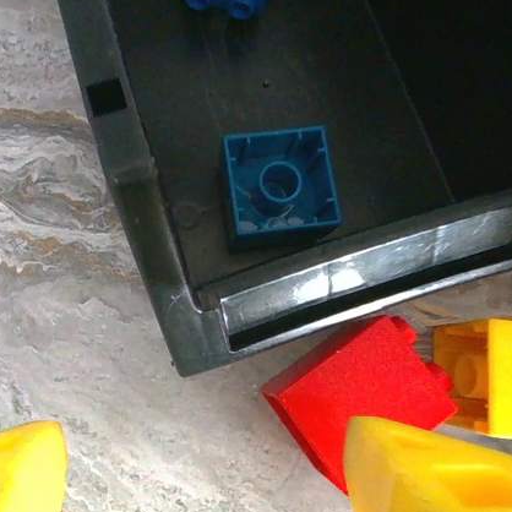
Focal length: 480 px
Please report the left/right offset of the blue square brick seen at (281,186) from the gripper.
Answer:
Maybe 2.6 centimetres to the right.
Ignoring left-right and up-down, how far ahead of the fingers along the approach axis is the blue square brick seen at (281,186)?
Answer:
About 8.5 centimetres along the axis.
